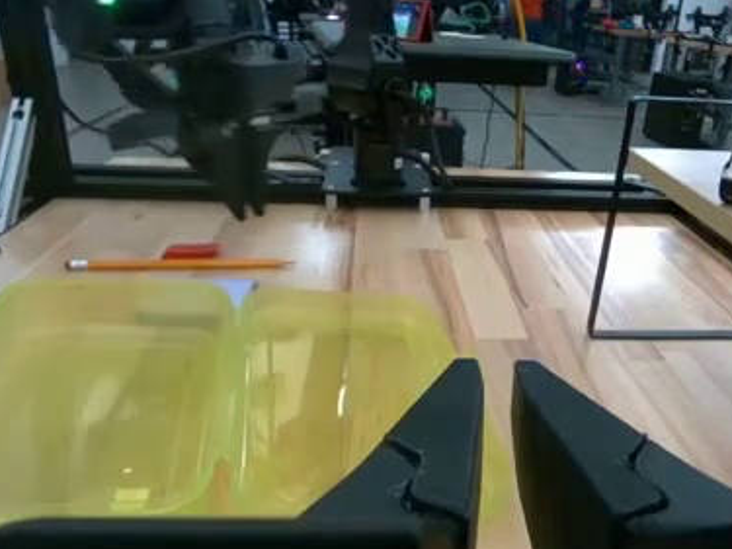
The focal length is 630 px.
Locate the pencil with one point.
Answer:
(176,266)

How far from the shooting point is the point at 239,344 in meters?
0.42

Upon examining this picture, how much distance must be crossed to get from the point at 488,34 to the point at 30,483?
139.0cm

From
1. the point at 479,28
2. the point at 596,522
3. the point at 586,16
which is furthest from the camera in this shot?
the point at 586,16

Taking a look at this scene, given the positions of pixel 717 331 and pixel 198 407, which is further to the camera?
pixel 717 331

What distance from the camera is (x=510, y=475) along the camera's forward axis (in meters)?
0.34

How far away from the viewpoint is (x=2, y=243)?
63.0cm

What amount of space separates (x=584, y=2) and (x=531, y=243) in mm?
4194

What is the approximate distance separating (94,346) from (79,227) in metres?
0.26

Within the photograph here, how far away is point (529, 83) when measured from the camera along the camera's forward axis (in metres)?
1.20

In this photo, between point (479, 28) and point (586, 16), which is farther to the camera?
point (586, 16)

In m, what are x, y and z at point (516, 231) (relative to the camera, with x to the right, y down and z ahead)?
(0.169, -0.048, 0.692)

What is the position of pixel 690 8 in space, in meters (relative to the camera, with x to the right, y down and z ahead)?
(2.233, -1.837, 4.094)

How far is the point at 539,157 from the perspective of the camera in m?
3.07

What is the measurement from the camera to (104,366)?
0.44 metres

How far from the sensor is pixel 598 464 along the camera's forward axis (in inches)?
2.63

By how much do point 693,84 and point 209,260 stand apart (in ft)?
13.13

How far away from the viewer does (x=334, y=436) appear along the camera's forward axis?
0.38 meters
